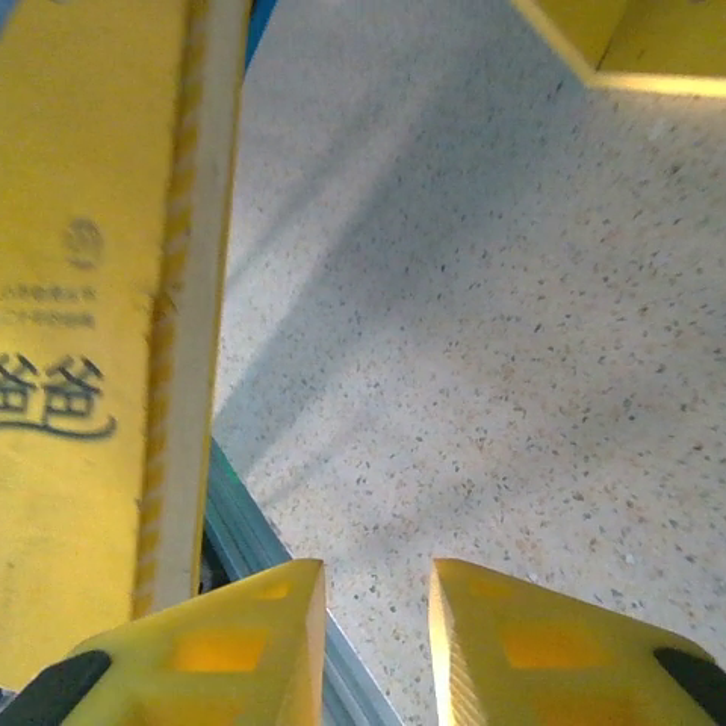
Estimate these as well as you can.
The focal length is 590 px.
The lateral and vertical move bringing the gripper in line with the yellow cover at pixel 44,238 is 65mm to the left and 44mm up.
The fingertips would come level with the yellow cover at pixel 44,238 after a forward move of 45mm.
